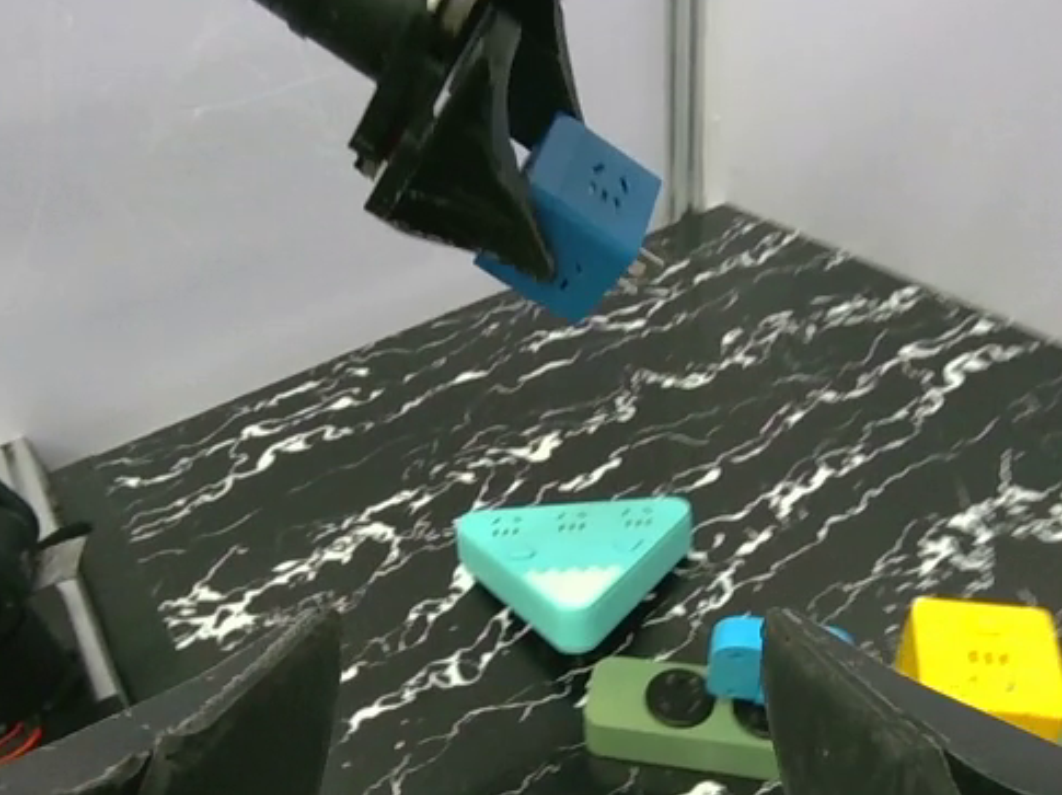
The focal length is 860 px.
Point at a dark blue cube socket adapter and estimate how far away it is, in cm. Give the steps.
Position in the image: (590, 193)
Edge pixels: (529, 299), (616, 150)
Apparent size = sqrt((616 - 529)^2 + (299 - 150)^2) = 173 px
True size: about 7.9 cm
Depth = focal length * true size / apparent size = 860 * 7.9 / 173 = 39.3 cm
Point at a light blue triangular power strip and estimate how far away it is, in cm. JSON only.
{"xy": [572, 566], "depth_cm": 50.3}
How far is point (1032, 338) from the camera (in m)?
0.716
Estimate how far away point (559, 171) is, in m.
0.372
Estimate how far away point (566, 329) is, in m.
0.789
